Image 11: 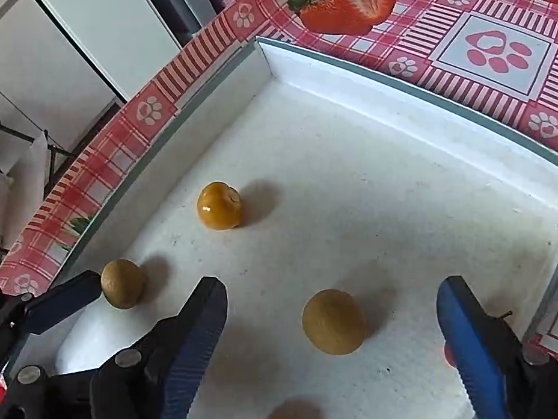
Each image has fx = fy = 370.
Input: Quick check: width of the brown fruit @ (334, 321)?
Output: 2.4 cm
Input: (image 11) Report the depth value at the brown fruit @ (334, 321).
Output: 13.8 cm
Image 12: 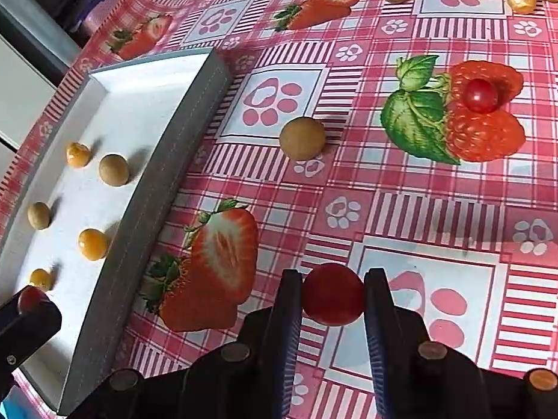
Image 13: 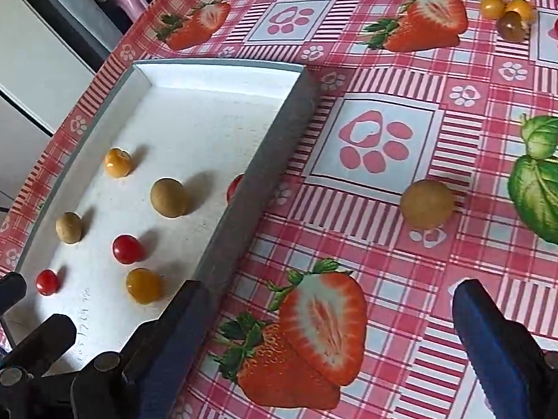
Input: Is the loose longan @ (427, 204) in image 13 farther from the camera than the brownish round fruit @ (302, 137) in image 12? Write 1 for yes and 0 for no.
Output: 0
